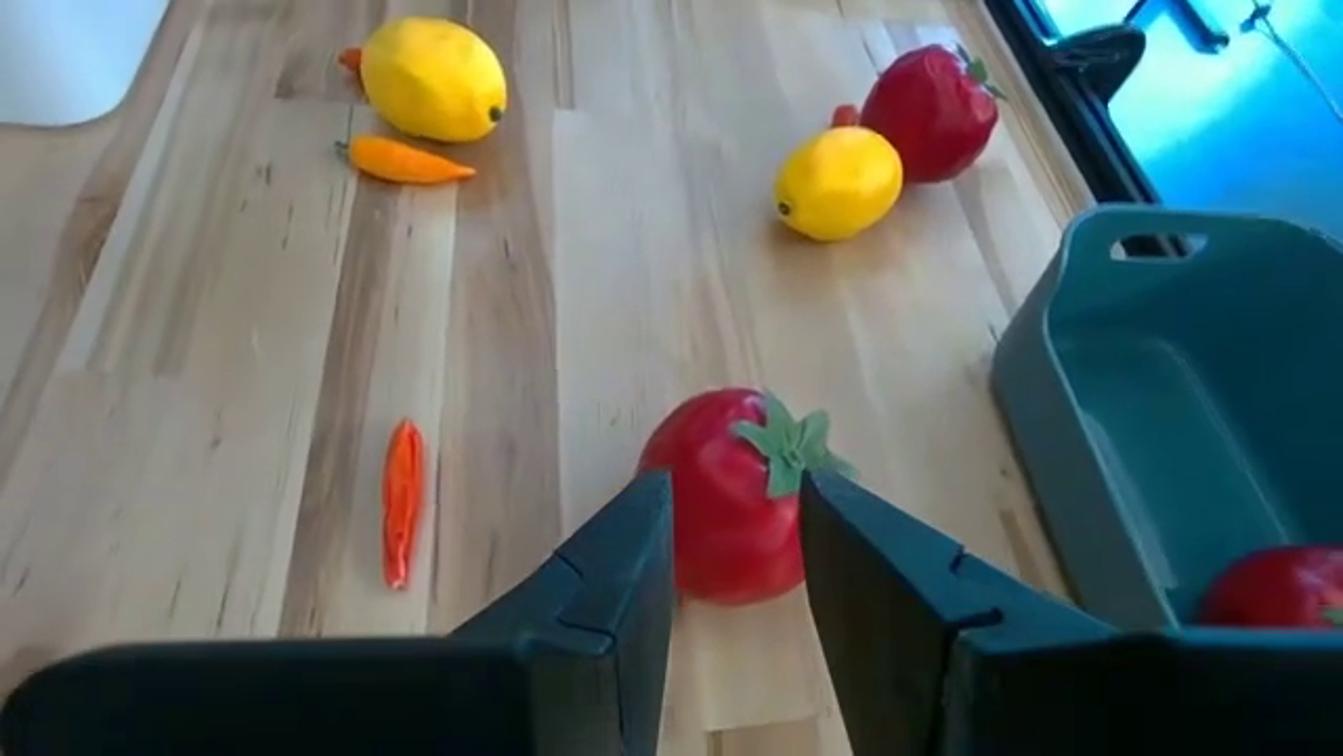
[request] Using the tomato seen at <729, 442> as the origin, is the yellow lemon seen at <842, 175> up or down along the image's vertical axis?
[reply] up
[request] versus the yellow lemon, is the tomato seen at <729, 442> farther or closer in camera depth?
[reply] closer
[request] The red fruit seen at <930, 108> doesn't move, so does the tomato seen at <729, 442> have to travel farther from the camera or closer to the camera to get to it?
[reply] farther
[request] Direction in the image for moving the tomato seen at <729, 442> to the red fruit seen at <930, 108>? Answer up or down.
[reply] up
[request] Hey, quick question: would the yellow lemon be narrow enough for the gripper if the fingers open to 10 cm? Write 1 for yes and 0 for no.
[reply] 1
